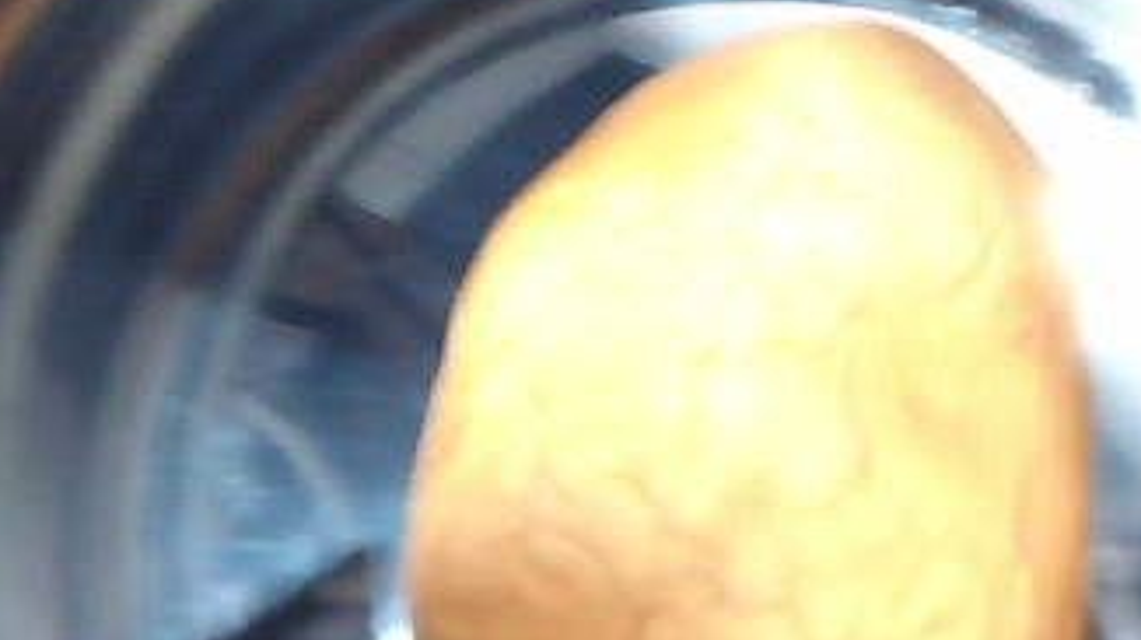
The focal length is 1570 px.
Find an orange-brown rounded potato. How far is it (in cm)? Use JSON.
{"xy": [750, 484], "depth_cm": 10.0}
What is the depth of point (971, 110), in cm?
12.3
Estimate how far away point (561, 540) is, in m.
0.102
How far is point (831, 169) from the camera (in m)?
0.111
